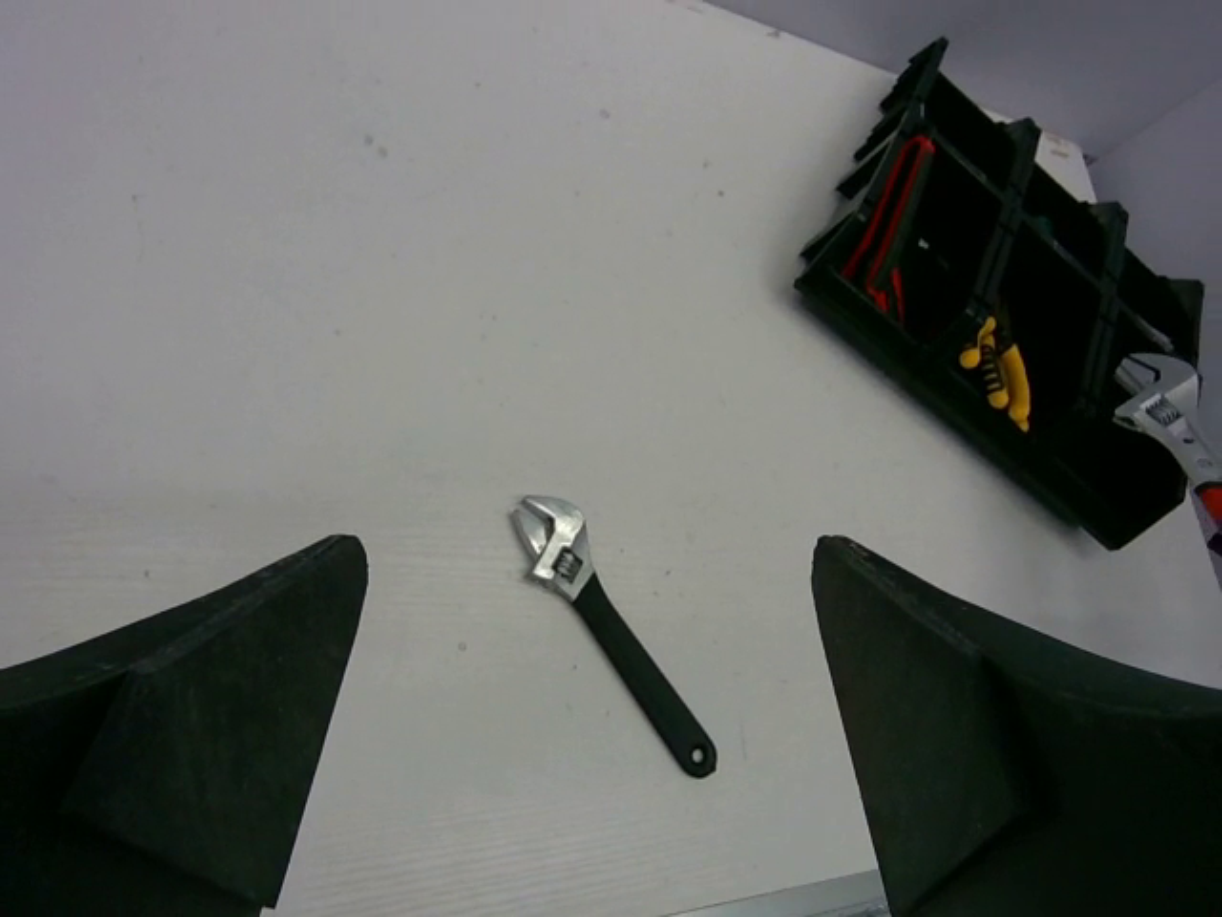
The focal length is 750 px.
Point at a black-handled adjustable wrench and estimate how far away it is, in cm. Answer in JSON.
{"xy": [608, 627], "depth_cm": 42.6}
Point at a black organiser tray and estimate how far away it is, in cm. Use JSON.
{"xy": [917, 344], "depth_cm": 55.8}
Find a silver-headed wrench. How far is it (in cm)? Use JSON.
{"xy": [1159, 409], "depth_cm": 53.9}
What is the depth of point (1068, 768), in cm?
6.6
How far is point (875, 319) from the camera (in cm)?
55.6
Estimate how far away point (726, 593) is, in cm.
47.5
